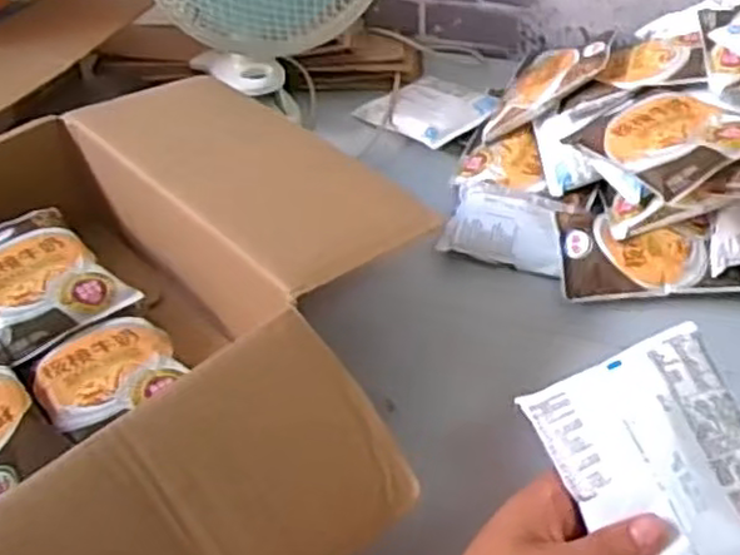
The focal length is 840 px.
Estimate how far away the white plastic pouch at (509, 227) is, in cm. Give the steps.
Opposite edges: (443, 230), (563, 257)
Physical span ~ 10.1 cm
Span in the image = sqrt((563 - 443)**2 + (257 - 230)**2) = 123 px
Depth = focal length * physical span / span in the image = 840 * 10.1 / 123 = 69.0 cm
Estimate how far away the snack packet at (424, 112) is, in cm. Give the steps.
Opposite edges: (352, 114), (498, 98)
Physical span ~ 14.6 cm
Span in the image = sqrt((498 - 352)**2 + (114 - 98)**2) = 147 px
Depth = focal length * physical span / span in the image = 840 * 14.6 / 147 = 83.4 cm
